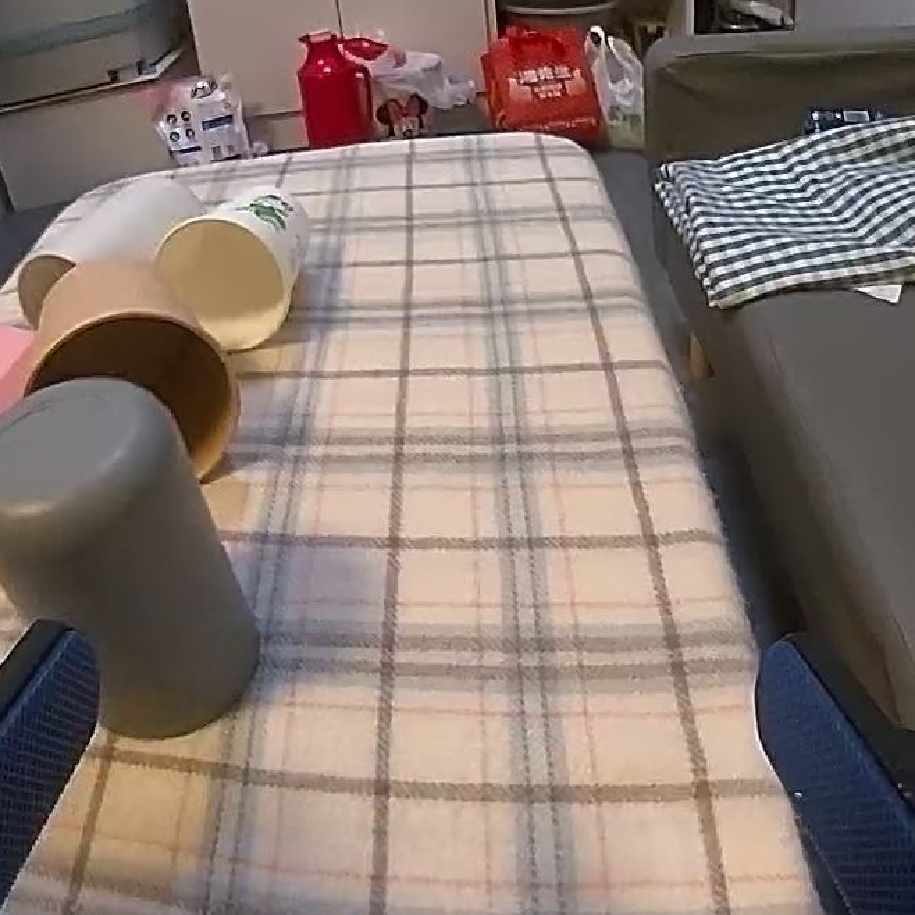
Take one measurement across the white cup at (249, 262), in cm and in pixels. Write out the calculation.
Actual size ≈ 6.3 cm
Endpoints: (207, 212), (289, 310)
Apparent size = √((289 - 207)² + (310 - 212)²) = 128 px
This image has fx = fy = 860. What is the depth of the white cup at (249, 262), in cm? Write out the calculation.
Depth = focal length × actual size / apparent size = 860 × 6.3 / 128 = 42.3 cm
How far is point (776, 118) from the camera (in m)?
1.02
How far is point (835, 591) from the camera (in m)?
0.57
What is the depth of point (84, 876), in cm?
21.4
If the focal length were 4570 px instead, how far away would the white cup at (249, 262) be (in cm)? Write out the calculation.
Depth = focal length × actual size / apparent size = 4570 × 6.3 / 128 = 224.9 cm
